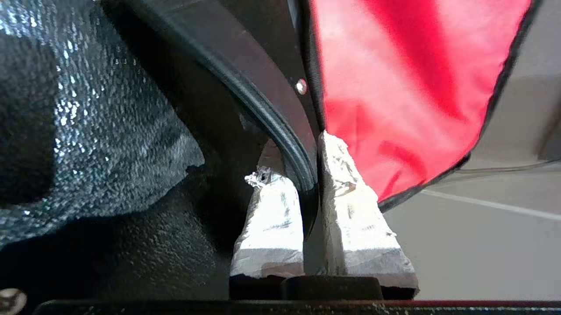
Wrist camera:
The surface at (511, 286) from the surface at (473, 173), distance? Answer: Roughly 9.2 in
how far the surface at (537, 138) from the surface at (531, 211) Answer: Roughly 11.7 in
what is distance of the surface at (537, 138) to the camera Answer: Roughly 14.6 in
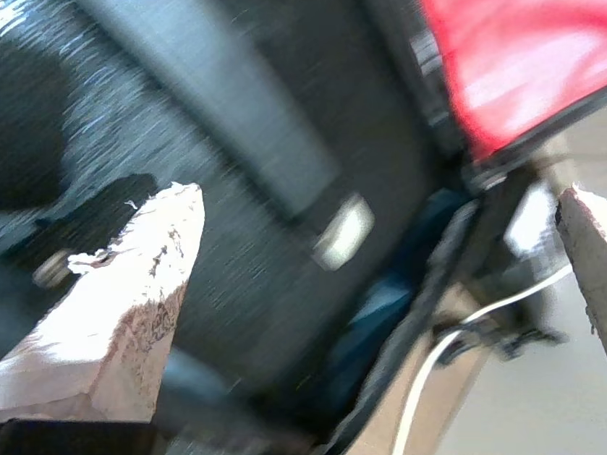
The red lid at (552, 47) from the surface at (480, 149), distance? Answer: Roughly 2.5 in
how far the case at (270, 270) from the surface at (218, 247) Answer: Roughly 1.1 in
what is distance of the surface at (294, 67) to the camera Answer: Roughly 7.4 in
